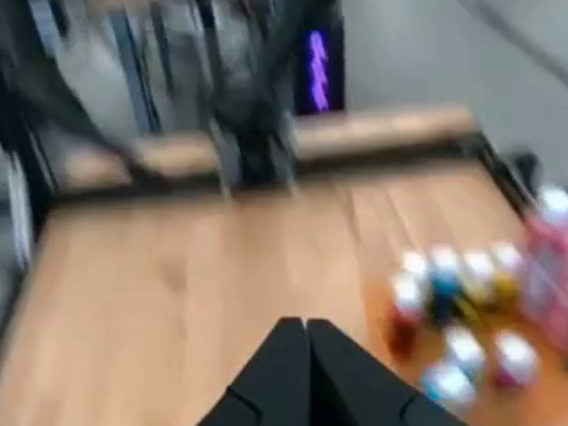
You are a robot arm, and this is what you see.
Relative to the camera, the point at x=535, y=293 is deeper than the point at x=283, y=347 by 0.560 m.
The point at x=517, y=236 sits 0.800 m from the camera.
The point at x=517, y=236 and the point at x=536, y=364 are 0.219 m apart.
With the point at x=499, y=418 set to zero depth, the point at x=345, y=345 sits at -0.490 m.
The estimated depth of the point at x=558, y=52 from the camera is 3.164 m.
